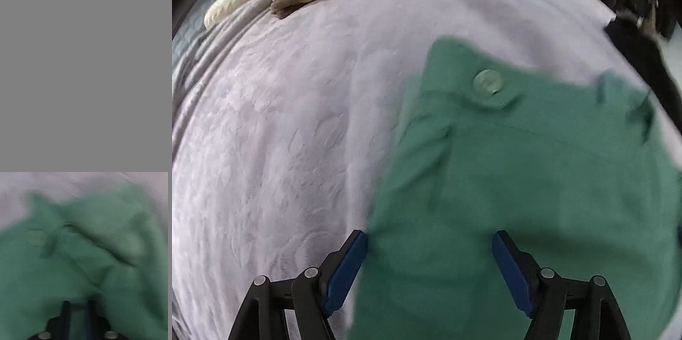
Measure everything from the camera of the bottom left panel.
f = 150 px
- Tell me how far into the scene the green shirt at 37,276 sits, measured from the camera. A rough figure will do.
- 129 millimeters.
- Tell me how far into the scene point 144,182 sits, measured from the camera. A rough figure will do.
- 97 millimeters.
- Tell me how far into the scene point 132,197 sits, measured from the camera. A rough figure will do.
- 100 millimeters.
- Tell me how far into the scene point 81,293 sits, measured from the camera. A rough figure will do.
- 111 millimeters.
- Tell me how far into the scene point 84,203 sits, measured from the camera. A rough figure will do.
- 117 millimeters.
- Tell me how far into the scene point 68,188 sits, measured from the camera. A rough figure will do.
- 131 millimeters.
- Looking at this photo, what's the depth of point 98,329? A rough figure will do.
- 82 millimeters.
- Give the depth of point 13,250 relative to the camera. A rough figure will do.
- 142 millimeters.
